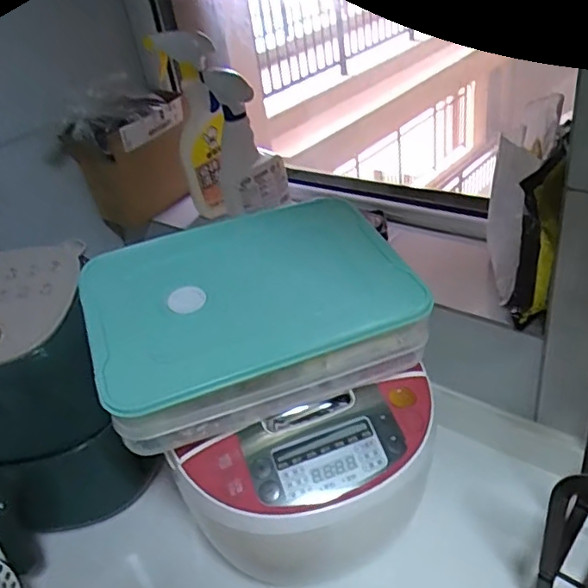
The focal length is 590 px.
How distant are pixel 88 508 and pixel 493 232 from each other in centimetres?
56.4

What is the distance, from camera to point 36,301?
2.006ft

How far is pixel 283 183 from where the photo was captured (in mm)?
877

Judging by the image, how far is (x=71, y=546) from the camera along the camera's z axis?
0.675m

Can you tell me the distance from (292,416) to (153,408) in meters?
0.125

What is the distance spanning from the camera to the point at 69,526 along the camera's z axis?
671 millimetres

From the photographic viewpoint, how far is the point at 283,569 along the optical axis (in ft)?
1.831

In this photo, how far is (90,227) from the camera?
1.088 m

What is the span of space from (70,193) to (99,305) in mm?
606

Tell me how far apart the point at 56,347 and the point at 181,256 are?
0.563ft

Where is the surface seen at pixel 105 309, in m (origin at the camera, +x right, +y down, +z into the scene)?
(-0.161, 0.013, 0.501)

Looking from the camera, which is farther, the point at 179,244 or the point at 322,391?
the point at 179,244

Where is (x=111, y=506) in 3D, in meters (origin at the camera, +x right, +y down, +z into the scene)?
(-0.217, 0.252, 0.697)

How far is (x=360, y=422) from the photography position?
0.494m

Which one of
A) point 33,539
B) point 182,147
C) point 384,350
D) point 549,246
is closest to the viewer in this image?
point 384,350

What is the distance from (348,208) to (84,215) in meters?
0.643

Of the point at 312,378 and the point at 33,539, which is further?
the point at 33,539

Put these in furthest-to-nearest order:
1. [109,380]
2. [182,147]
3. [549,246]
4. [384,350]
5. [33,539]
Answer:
[182,147] → [33,539] → [549,246] → [384,350] → [109,380]

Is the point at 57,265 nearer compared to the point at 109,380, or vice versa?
the point at 109,380

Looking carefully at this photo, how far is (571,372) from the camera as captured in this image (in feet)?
2.036

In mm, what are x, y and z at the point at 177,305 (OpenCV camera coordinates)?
(-100, 10, 501)

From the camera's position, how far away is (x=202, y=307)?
51.3 centimetres

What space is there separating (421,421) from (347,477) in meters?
0.081
